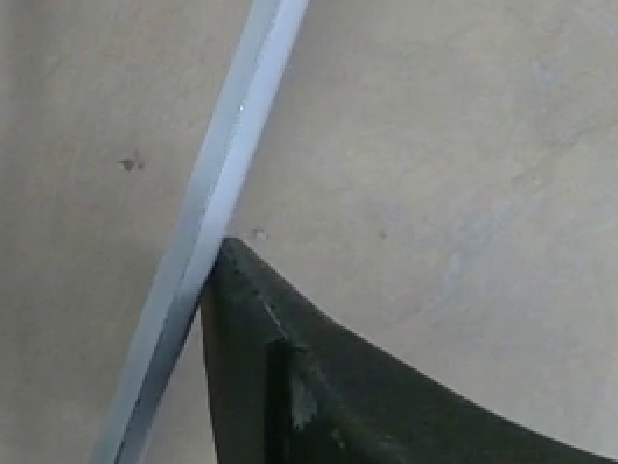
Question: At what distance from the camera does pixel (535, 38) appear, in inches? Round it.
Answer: Looks like 7 inches.

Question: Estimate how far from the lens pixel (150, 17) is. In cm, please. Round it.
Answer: About 16 centimeters from the camera.

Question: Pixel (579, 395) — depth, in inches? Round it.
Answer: 8 inches or so.

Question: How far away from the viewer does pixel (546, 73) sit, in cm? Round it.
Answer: I'd say 18 centimeters.

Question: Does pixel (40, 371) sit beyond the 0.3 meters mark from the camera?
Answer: No

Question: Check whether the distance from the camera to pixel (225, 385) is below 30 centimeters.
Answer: Yes

